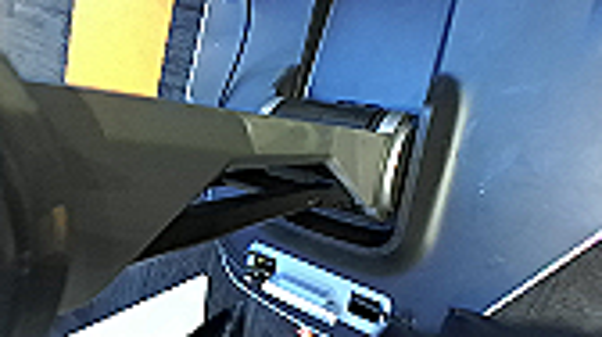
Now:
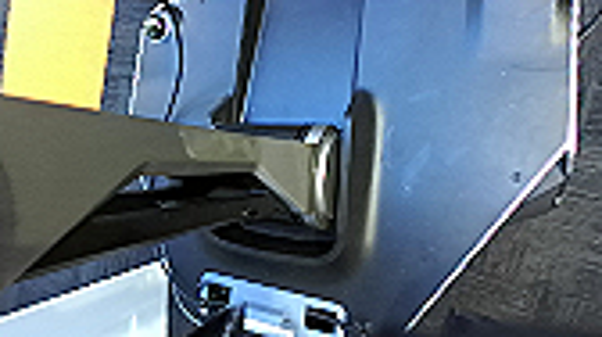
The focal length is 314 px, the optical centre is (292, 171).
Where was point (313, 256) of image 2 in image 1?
[367, 245]
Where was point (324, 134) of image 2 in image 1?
[399, 123]
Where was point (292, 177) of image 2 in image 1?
[361, 169]
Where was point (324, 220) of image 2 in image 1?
[384, 213]
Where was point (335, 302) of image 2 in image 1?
[382, 294]
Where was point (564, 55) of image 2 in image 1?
out of view
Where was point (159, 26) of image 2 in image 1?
out of view
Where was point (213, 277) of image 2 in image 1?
[260, 248]
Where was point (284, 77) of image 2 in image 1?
[357, 50]
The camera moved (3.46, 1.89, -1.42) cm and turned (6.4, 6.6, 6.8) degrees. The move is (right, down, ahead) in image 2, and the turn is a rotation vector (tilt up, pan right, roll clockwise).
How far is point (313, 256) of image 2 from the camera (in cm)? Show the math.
Same point in image 1: (367, 245)
Lens distortion: small
Corrected for the turn = (367, 245) rotated by (-6.4, -6.6, -6.8) degrees = (342, 274)
Disparity in x = 342 - 313 = 29 px
Pixels from centre = 342 - 292 = 50 px
Depth = (focal length × move right - pixels from centre × move ahead) / disparity = (314 × 3.46 - 50 × (-1.42)) / 29 = (1086.44 - (-71)) / 29 = 1157.44 / 29 = 39.9 cm
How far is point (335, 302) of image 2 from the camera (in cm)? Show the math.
Same point in image 1: (382, 294)
Lens distortion: small
Corrected for the turn = (382, 294) rotated by (-6.4, -6.6, -6.8) degrees = (364, 322)
Disparity in x = 364 - 335 = 29 px
Pixels from centre = 364 - 292 = 72 px
Depth = (focal length × move right - pixels from centre × move ahead) / disparity = (314 × 3.46 - 72 × (-1.42)) / 29 = (1086.44 - (-102.24)) / 29 = 1188.68 / 29 = 41.0 cm
